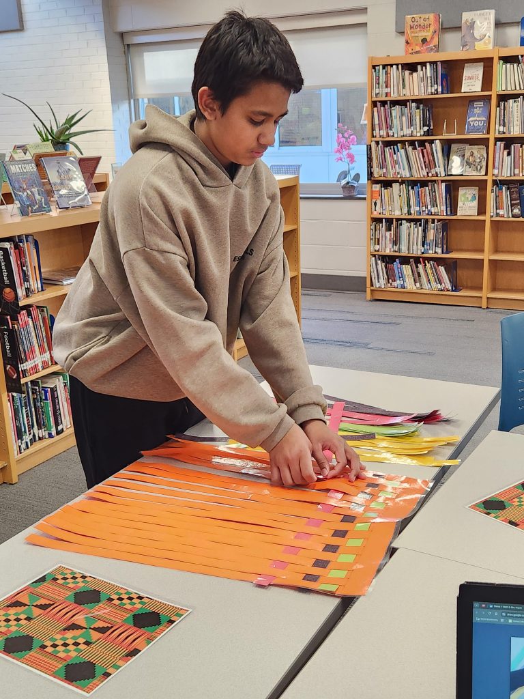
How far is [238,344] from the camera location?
15.0 ft

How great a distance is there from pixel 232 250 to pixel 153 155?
0.25m

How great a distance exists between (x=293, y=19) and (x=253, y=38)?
19.3 ft

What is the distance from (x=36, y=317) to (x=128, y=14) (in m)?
4.96

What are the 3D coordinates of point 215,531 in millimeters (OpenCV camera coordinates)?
(-78, 303, 1195)

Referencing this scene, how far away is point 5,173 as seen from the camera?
133 inches

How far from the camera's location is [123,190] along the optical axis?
4.21 ft

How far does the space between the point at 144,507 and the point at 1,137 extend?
7.60 meters

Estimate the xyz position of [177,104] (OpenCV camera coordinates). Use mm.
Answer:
(-862, -2502, 7344)

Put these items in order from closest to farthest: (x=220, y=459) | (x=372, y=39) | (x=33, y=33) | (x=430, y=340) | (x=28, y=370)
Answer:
(x=220, y=459) → (x=28, y=370) → (x=430, y=340) → (x=372, y=39) → (x=33, y=33)

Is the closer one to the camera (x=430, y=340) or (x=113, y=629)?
(x=113, y=629)

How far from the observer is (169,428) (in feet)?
5.41

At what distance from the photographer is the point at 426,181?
6012mm

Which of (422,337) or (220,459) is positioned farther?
(422,337)

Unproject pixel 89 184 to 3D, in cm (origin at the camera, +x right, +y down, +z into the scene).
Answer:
(-91, -87, 378)

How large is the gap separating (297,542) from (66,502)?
2.00 m

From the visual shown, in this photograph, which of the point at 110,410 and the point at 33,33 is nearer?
the point at 110,410

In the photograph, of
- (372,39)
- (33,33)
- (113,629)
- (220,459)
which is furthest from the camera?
(33,33)

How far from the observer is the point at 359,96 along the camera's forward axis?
652cm

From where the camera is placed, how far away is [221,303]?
141 centimetres

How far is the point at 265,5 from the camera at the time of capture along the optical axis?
6566 millimetres

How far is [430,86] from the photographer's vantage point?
5.62 meters

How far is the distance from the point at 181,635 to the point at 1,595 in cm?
29
